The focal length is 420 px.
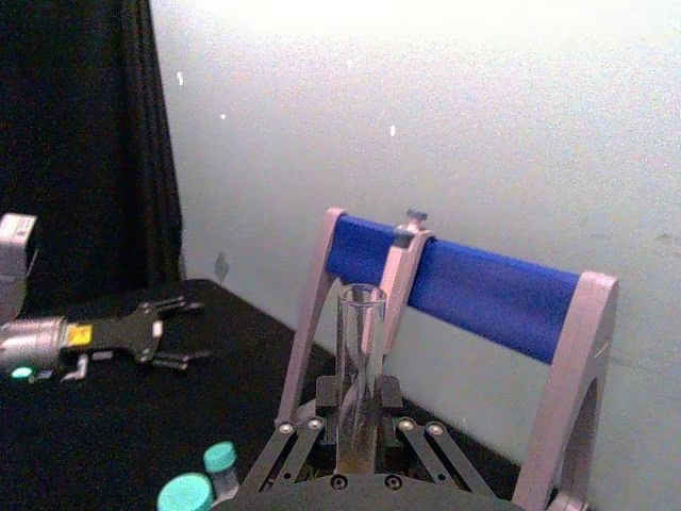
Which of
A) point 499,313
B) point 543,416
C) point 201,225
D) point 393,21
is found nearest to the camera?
point 543,416

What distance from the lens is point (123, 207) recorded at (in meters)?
1.006

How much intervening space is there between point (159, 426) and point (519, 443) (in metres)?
0.435

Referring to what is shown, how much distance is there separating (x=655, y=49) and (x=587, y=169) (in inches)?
3.94

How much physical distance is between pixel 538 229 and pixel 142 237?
3.063 feet

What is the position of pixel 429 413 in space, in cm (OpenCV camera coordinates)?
(12.3, 21.2, 56.1)

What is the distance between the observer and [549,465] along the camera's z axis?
296mm

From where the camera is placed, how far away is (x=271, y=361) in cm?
67.3

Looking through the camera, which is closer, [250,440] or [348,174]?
[250,440]

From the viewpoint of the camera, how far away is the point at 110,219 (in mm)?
991

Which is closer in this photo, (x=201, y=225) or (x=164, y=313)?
(x=164, y=313)

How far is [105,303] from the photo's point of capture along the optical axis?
87.3cm

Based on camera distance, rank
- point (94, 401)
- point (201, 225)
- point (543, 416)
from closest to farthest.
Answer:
point (543, 416) → point (94, 401) → point (201, 225)

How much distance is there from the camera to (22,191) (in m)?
0.866

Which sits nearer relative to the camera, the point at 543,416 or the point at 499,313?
the point at 543,416

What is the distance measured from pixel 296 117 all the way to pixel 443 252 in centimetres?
39.1

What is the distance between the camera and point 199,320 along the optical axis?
0.801m

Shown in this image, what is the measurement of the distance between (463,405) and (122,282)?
0.875 metres

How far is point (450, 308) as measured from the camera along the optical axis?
0.366 metres

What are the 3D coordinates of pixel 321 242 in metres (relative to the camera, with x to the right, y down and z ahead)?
(-0.018, -0.016, 0.483)

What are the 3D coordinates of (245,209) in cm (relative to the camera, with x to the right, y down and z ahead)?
(-18.3, -9.3, 83.1)

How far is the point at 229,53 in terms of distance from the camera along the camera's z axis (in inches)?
30.04

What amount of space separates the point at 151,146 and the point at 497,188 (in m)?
0.843
